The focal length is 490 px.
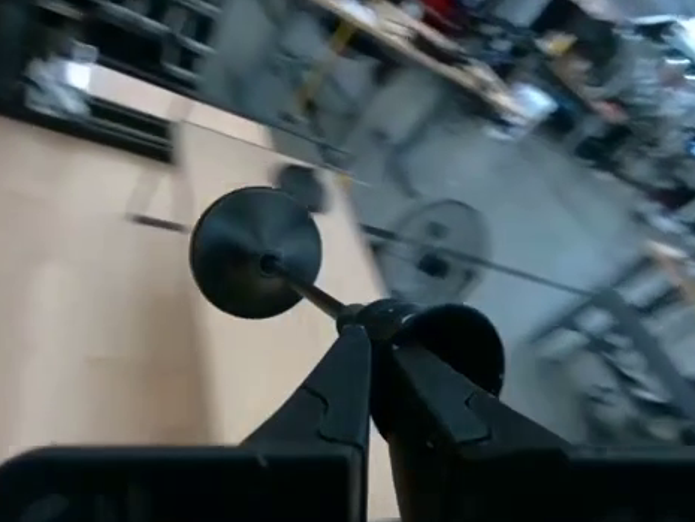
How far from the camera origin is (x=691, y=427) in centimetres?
225.0

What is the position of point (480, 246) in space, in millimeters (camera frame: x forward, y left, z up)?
(2050, -553, 62)

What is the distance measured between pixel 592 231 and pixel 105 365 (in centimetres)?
505.7

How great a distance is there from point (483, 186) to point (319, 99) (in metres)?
1.626

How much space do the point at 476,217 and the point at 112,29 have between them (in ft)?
5.620

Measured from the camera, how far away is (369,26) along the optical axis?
2250mm

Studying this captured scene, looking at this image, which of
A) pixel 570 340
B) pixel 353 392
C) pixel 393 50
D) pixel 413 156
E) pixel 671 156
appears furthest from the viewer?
pixel 671 156

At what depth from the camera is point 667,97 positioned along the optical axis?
164.57 inches

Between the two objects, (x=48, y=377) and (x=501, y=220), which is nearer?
(x=48, y=377)

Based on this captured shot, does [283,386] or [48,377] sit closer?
[283,386]

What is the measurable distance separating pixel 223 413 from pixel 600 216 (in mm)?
5421

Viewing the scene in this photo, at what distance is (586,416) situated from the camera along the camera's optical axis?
103.53 inches

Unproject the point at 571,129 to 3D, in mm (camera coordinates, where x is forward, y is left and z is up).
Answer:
(4598, -2082, 1224)

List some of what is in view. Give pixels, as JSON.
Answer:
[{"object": "disc", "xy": [256, 252]}]

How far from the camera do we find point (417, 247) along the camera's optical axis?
79.09 inches

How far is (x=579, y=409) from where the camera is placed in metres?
2.627

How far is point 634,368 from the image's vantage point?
2.649m

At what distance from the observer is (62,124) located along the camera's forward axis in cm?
57.3
